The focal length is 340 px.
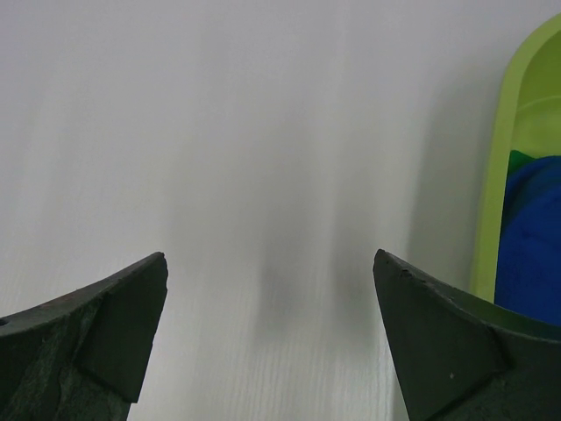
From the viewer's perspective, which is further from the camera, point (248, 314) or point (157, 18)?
point (157, 18)

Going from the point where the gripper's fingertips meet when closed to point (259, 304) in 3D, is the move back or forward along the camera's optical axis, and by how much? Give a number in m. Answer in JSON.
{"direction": "forward", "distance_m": 0.097}

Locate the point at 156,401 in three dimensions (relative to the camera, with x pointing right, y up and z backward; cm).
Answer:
(-8.8, -13.4, -24.2)

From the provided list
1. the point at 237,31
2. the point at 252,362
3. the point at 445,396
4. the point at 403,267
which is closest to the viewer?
the point at 445,396

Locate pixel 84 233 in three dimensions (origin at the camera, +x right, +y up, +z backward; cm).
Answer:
(-16.2, -1.7, -28.1)

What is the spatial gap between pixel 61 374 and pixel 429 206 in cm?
22.9

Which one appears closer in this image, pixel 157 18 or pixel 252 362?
pixel 252 362

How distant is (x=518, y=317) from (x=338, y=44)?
26.0 centimetres

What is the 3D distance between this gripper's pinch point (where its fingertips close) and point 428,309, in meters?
0.069

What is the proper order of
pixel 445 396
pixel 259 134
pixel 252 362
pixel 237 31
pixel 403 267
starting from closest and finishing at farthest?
1. pixel 445 396
2. pixel 403 267
3. pixel 252 362
4. pixel 259 134
5. pixel 237 31

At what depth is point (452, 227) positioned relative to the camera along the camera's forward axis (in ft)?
0.771

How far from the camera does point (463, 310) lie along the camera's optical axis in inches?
3.34

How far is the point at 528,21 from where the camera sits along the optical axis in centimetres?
26.6

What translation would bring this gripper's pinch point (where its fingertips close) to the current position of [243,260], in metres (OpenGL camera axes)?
(-0.024, -0.015, -0.106)

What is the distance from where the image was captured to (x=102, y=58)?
32.1 cm

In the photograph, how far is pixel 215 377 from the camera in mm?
239

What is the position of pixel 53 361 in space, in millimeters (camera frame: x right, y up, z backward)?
(-48, -31, -71)

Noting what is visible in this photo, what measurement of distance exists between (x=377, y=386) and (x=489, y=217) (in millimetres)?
127

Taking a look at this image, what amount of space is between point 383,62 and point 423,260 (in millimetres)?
158

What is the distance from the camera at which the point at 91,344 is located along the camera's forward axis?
0.086m

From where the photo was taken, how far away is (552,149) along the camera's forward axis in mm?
236

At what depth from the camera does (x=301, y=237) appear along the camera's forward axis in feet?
0.825

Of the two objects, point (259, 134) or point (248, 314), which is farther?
point (259, 134)

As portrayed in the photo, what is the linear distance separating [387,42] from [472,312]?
256 millimetres

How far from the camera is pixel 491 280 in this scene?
171 mm

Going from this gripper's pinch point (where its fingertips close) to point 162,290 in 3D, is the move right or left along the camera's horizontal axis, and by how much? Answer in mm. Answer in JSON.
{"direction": "left", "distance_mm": 45}

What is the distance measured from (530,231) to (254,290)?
7.13 inches
